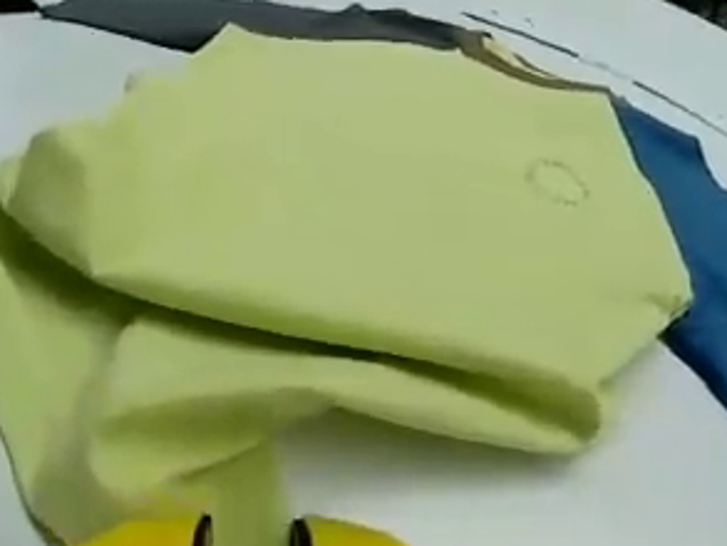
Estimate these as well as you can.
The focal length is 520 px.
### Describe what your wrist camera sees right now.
A large piece of light green material, folded and rumpled, lies across a white surface. Dark grey and blue material show from beneath or behind it. Two yellow gripper tips with dark inner edges are visible at the bottom of the view.

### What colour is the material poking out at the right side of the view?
It is blue.

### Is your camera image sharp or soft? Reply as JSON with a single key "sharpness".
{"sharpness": "soft"}

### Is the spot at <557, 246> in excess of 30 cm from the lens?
no

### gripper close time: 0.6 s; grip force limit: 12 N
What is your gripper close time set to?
0.6 s

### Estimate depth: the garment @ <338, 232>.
The garment @ <338, 232> lies at roughly 17.3 cm from the camera.

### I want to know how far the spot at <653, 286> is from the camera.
In camera coordinates, the spot at <653, 286> has a depth of 17.5 cm.

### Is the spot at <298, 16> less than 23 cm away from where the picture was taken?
no

